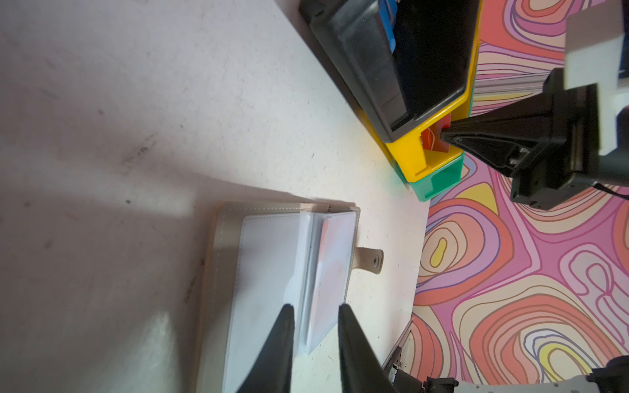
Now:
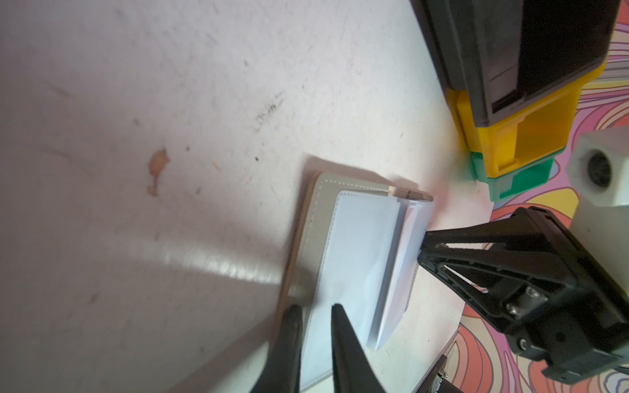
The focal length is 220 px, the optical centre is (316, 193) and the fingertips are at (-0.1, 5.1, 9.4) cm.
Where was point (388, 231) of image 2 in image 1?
[303, 244]
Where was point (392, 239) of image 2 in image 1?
[309, 251]
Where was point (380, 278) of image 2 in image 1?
[303, 290]
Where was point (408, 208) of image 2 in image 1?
[324, 220]
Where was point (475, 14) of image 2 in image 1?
[348, 56]
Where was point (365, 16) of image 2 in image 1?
[250, 56]
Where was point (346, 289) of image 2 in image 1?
[262, 309]
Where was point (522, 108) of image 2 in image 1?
[415, 126]
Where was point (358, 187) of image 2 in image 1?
[266, 210]
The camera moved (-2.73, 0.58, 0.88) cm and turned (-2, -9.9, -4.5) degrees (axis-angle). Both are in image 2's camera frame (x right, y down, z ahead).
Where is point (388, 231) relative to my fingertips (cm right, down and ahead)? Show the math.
In image 1: (303, 244)
Lens distortion: small
With the camera's turn undone = (303, 244) rotated by (2, 9.9, 4.5) degrees = (337, 236)
Shift in x = 337 − 388 = -51 px
Pixels from centre = 337 − 316 = 21 px
Depth = (focal length × move right − pixels from centre × move ahead) ÷ shift = (220 × (-2.73) − 21 × 0.88) ÷ (-51) = (-600.6 − 18.48) ÷ (-51) = -619.08 ÷ (-51) = 12.1 cm
Right of the camera = (x − centre x) × depth ÷ focal length = (388 − 316) × 12.1 ÷ 220 = 4.0 cm
Down from the camera = (y − centre y) × depth ÷ focal length = (231 − 193) × 12.1 ÷ 220 = 2.1 cm
Offset = (right, down, depth) − fingertips = (4.0, 2.1, 12.1) − (-0.1, 5.1, 9.4) = (4.1, -3.0, 2.7) cm
Would the fingertips close on that exact spot? no
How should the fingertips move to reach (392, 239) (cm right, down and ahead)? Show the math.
In image 1: (309, 251)
Lens distortion: small
With the camera's turn undone = (309, 251) rotated by (2, 9.9, 4.5) degrees = (343, 244)
Shift in x = 343 − 392 = -49 px
Pixels from centre = 343 − 316 = 27 px
Depth = (focal length × move right − pixels from centre × move ahead) ÷ shift = (220 × (-2.73) − 27 × 0.88) ÷ (-49) = (-600.6 − 23.76) ÷ (-49) = -624.36 ÷ (-49) = 12.7 cm
Right of the camera ≈ 4.4 cm
Down from the camera ≈ 2.5 cm
Offset = (right, down, depth) − fingertips = (4.4, 2.5, 12.7) − (-0.1, 5.1, 9.4) = (4.5, -2.6, 3.3) cm
Would the fingertips close on that exact spot? no
